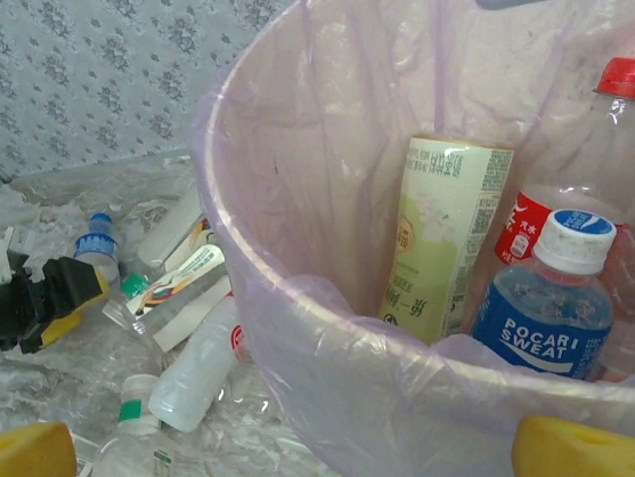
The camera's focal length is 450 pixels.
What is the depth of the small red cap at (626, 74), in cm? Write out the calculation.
Actual span ≈ 2.0 cm
Opposite edges: (624, 97), (629, 58)
Span in pixels = sqrt((629 - 624)^2 + (97 - 58)^2) = 39 px
Distance from the camera = focal length * actual span / span in pixels = 450 * 2.0 / 39 = 23.1 cm
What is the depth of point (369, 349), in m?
0.110
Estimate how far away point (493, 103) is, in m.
0.294
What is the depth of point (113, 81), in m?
0.683
